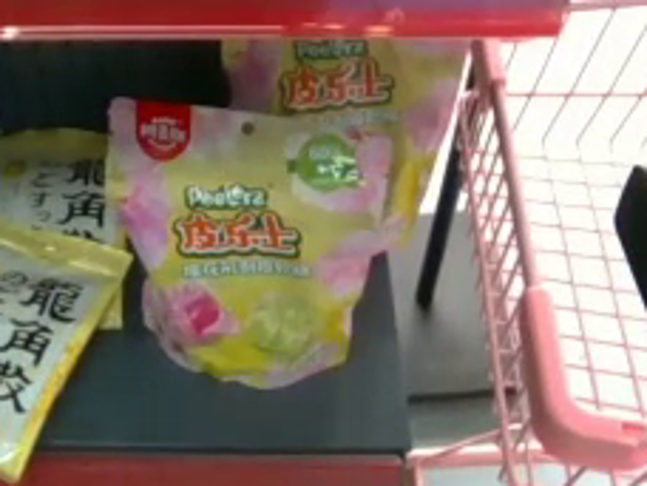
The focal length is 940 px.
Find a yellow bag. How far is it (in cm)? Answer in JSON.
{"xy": [251, 189], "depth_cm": 56.5}
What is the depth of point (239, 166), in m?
0.564
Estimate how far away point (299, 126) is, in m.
0.556
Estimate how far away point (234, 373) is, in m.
0.659
